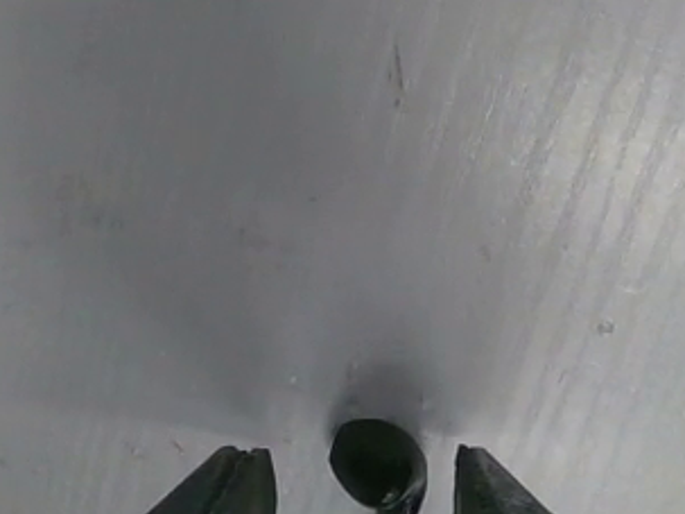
the surface at (408, 506) depth (centimeters):
15.8
nearer item, the surface at (347, 19) vs the surface at (331, 472):
surface at (347, 19)
depth at the surface at (376, 424) (centimeters):
15.3
